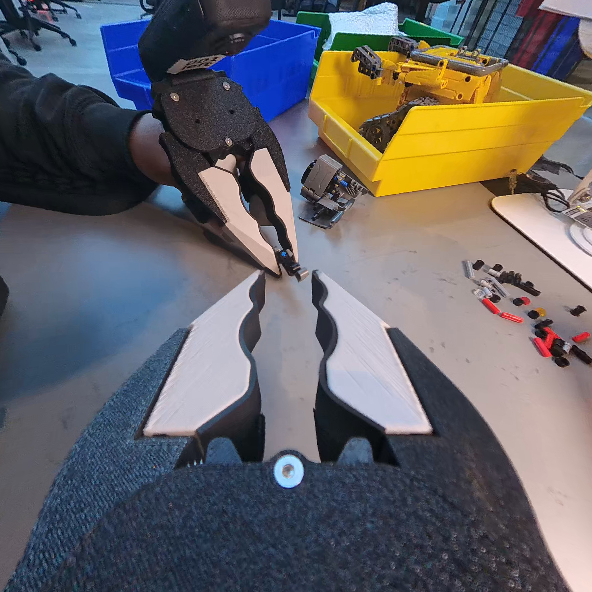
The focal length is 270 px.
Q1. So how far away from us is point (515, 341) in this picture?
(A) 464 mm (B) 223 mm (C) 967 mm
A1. (B) 223 mm

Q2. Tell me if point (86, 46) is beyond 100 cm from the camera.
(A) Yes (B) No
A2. (A) Yes

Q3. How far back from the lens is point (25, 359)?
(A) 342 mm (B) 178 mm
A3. (B) 178 mm

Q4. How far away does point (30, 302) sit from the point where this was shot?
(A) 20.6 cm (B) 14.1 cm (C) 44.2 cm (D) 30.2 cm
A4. (A) 20.6 cm

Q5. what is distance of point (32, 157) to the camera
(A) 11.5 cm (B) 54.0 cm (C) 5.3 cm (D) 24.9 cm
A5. (D) 24.9 cm

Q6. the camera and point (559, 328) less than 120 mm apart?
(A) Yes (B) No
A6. (B) No

